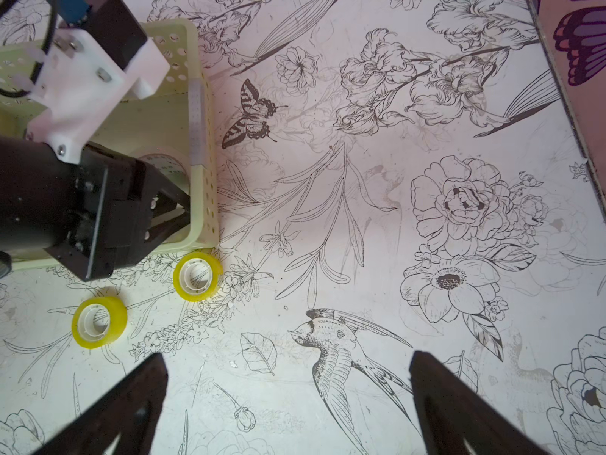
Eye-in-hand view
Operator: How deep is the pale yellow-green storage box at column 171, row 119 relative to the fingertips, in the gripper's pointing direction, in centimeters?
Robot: roughly 27.6 cm
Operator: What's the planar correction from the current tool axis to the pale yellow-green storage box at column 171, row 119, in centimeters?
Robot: left by 15.0 cm / up by 5.4 cm
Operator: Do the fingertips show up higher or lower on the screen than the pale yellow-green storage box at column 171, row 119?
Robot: lower
